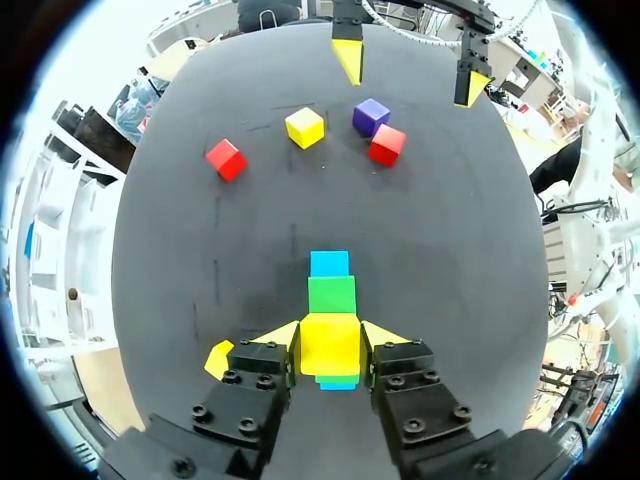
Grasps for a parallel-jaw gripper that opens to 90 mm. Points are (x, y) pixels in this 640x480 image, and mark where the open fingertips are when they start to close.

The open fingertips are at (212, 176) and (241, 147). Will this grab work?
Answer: Yes

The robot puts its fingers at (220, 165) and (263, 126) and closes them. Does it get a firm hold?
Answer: No

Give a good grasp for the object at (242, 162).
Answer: [[228, 191], [232, 140]]

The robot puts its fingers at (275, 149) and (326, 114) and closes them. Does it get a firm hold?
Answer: Yes

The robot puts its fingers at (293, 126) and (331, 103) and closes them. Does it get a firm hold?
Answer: No

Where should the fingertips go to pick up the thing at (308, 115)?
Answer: [[284, 148], [324, 119]]

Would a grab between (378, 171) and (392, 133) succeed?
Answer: Yes

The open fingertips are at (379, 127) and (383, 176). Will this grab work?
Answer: No

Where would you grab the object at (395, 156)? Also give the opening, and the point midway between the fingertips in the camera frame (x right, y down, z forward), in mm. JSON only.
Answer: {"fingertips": [[367, 143], [402, 159]], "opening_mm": 43, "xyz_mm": [61, -104, 212]}

